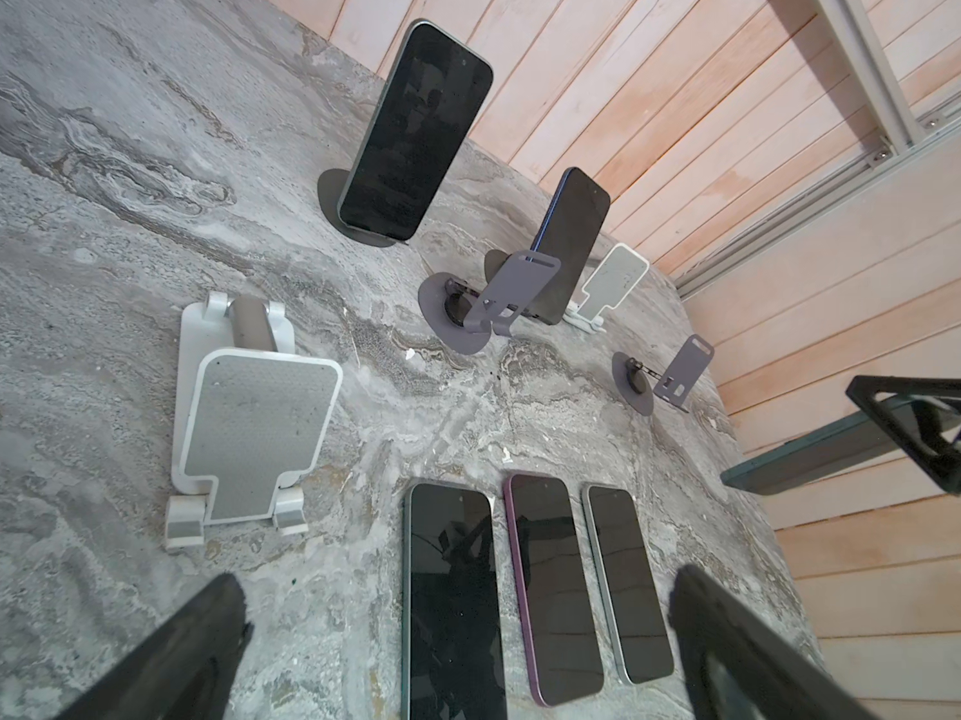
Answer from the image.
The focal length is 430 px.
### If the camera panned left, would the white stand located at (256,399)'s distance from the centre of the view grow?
No.

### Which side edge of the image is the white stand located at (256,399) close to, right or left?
Left.

